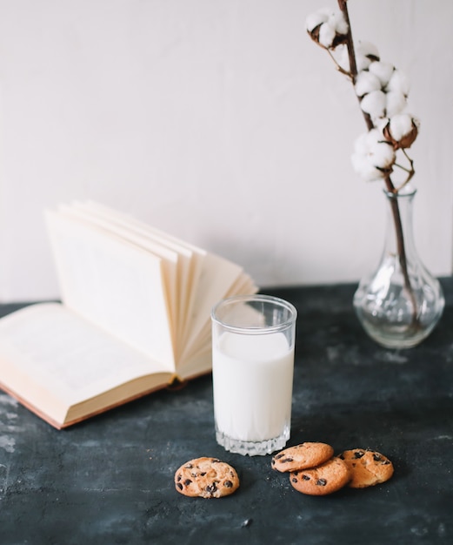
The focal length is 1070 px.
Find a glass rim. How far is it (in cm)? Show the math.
Pixel: (255, 299)
Endpoints: (210, 313), (296, 314)
Size in pixels = sqrt((296 - 210)^2 + (314 - 313)^2) = 86 px
Physical size ≈ 7.2 cm
Distance from the camera = focal length * physical size / size in pixels = 1070 * 7.2 / 86 = 89.6 cm
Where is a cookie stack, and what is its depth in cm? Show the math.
Pixel: (331, 467)
Endpoints: (272, 465), (392, 470)
Size in pixels = sqrt((392 - 272)^2 + (470 - 465)^2) = 120 px
Physical size ≈ 9.5 cm
Distance from the camera = focal length * physical size / size in pixels = 1070 * 9.5 / 120 = 84.7 cm
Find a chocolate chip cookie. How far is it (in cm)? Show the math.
Pixel: (206, 478)
Endpoints: (175, 478), (238, 479)
Size in pixels = sqrt((238 - 175)^2 + (479 - 478)^2) = 63 px
Physical size ≈ 5.0 cm
Distance from the camera = focal length * physical size / size in pixels = 1070 * 5.0 / 63 = 84.9 cm
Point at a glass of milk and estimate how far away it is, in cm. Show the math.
Pixel: (253, 373)
Endpoints: (251, 454), (255, 296)
Size in pixels = sqrt((255 - 251)^2 + (454 - 296)^2) = 158 px
Physical size ≈ 13.1 cm
Distance from the camera = focal length * physical size / size in pixels = 1070 * 13.1 / 158 = 88.7 cm
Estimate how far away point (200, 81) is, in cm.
110.3
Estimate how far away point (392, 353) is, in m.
1.05
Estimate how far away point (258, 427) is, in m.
0.89
